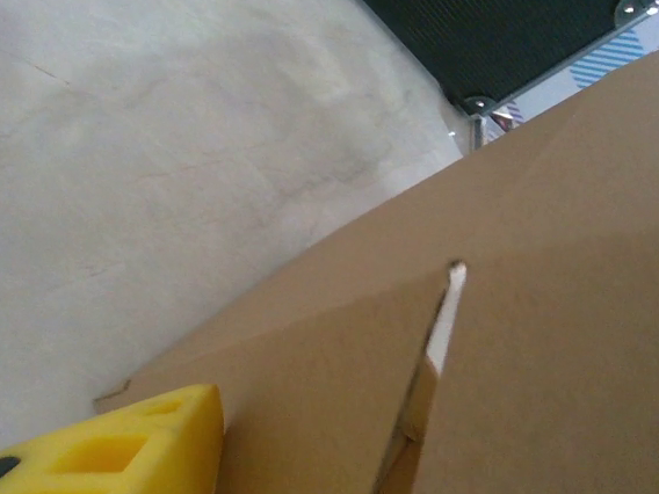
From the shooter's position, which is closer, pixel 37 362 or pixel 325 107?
pixel 37 362

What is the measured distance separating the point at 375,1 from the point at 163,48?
26.2 cm

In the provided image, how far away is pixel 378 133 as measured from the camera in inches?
16.60

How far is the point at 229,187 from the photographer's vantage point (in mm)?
294

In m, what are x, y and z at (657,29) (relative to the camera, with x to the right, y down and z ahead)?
(0.424, -0.282, 0.577)

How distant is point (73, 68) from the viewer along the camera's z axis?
25.3cm

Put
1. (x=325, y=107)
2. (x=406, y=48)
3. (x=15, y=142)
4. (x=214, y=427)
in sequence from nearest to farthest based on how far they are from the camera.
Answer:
(x=214, y=427) < (x=15, y=142) < (x=325, y=107) < (x=406, y=48)

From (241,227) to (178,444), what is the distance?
0.739 ft

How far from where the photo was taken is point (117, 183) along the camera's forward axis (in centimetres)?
24.7

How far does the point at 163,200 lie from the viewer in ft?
0.857

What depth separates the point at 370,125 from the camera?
418 mm

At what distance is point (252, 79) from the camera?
341mm

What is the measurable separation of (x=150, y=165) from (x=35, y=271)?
86 millimetres

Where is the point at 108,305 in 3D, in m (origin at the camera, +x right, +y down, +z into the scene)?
(-0.109, 0.029, 0.223)

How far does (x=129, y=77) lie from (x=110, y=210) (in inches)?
3.58

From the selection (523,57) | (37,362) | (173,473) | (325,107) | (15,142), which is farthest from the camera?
(523,57)

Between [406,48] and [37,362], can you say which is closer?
[37,362]

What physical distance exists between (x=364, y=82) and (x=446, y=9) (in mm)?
116

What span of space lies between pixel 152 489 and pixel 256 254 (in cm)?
23.1

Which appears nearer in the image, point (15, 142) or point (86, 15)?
point (15, 142)

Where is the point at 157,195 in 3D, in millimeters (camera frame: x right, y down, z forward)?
(-99, -30, 260)

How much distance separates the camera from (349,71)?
0.427 meters

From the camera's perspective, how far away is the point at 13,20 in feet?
0.787
